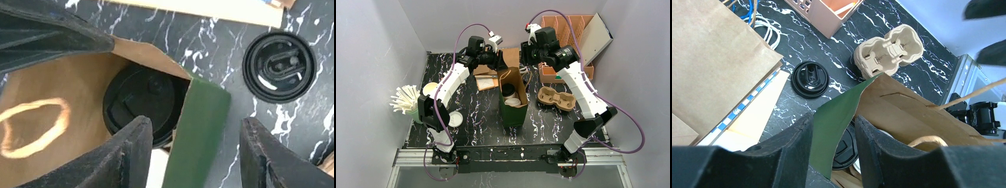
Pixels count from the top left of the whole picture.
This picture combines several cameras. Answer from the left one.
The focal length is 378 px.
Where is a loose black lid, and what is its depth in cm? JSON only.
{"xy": [280, 65], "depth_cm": 44.6}
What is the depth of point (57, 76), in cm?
28.5
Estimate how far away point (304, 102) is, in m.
0.469
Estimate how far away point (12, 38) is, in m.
0.189
